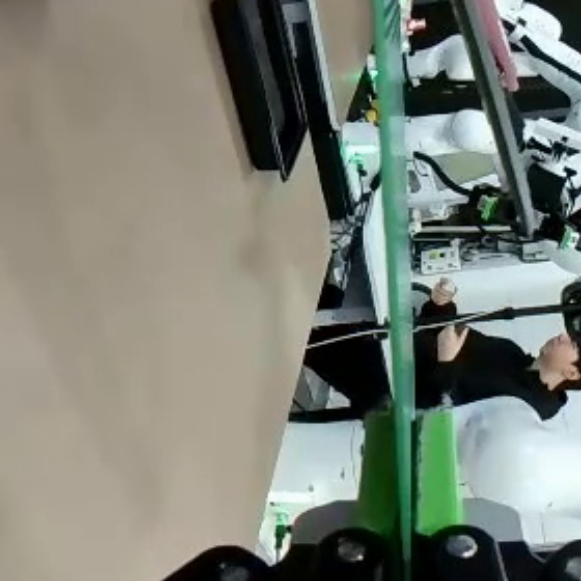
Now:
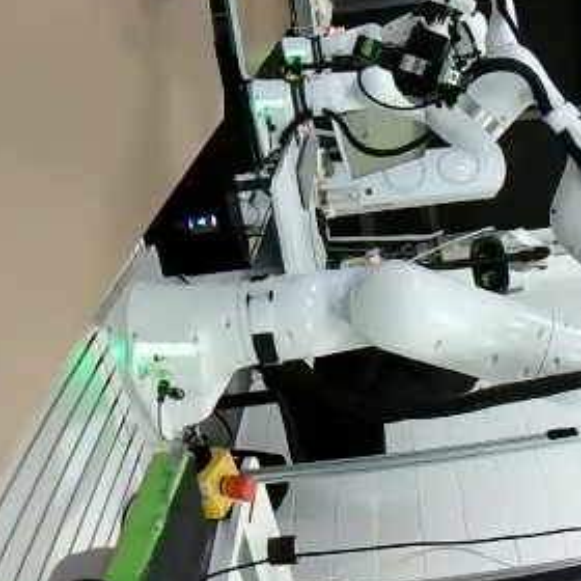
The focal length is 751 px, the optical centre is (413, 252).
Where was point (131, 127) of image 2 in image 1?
[255, 360]
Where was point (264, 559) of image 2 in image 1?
out of view
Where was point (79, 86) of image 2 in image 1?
[208, 369]
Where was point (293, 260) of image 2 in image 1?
[382, 292]
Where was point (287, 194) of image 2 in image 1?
[376, 230]
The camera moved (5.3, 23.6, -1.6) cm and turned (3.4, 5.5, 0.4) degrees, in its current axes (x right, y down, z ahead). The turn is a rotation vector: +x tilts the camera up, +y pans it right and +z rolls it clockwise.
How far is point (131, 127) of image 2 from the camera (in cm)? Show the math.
Match in image 1: (255, 360)
Lens distortion: too large to triangulate
Estimated depth ≈ 61.5 cm
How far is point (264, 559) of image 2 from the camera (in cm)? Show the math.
Match in image 1: out of view, so can't triangulate
Estimated depth ≈ 119.1 cm
